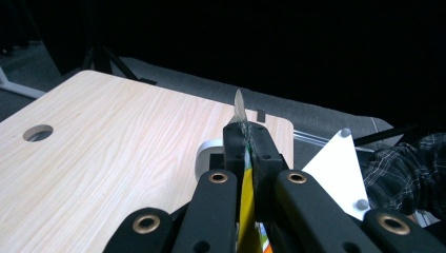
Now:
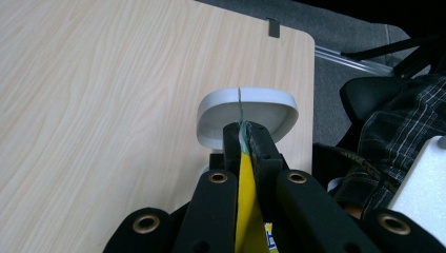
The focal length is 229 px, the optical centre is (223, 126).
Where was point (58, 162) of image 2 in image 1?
[88, 207]
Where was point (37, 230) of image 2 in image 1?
out of view
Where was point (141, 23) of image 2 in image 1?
[162, 112]
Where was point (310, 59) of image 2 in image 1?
[290, 138]
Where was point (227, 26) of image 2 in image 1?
[225, 115]
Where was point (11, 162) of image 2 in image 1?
[54, 206]
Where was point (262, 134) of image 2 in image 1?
on the gripper
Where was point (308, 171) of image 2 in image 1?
hidden
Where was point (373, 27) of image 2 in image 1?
[361, 120]
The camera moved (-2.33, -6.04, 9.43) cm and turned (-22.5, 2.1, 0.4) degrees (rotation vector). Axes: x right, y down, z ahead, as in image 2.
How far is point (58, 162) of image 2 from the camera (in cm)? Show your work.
Same point in image 1: (88, 207)
Lens distortion: small
Without the rotation = (88, 207) rotated by (22.5, -2.1, -0.4) degrees = (85, 116)
Shift in y = 116 - 162 = -46 px
Pixels from centre = 116 - 126 = -10 px
Depth = (focal length × move down - pixels from centre × move ahead) / shift = (229 × (-6.04) - (-10) × 9.43) / (-46) = (-1383.16 - (-94.3)) / (-46) = -1288.86 / (-46) = 28.0 cm
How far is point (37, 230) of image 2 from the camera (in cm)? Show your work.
Same point in image 1: out of view, so can't triangulate
Depth ≈ 24.7 cm
